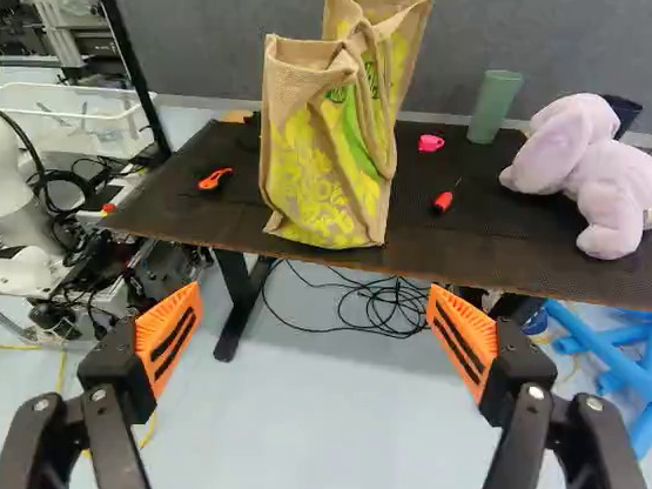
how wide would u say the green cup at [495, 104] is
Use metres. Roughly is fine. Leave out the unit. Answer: 0.08
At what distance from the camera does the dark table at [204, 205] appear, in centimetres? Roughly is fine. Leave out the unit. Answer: 58
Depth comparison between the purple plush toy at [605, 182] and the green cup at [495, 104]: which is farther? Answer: green cup
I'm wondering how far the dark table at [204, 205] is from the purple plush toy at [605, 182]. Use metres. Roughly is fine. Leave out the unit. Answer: 0.72
